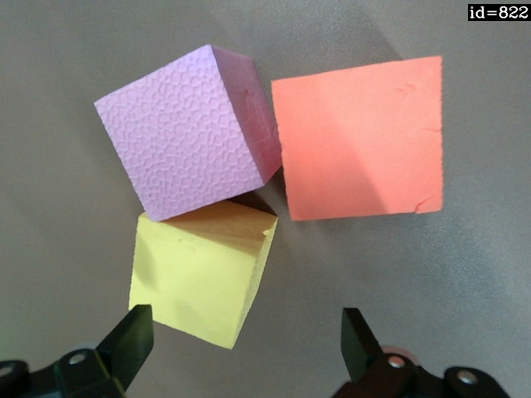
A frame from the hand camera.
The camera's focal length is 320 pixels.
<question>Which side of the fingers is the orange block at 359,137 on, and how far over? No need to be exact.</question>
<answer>About 5 cm to the right.</answer>
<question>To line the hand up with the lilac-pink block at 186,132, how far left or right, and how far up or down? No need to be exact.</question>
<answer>Go 2 cm to the left and 9 cm up.</answer>
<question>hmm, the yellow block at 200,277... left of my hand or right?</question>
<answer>Left for the yellow block at 200,277.</answer>
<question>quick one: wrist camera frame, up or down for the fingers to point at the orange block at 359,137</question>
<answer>Move up in the image.</answer>
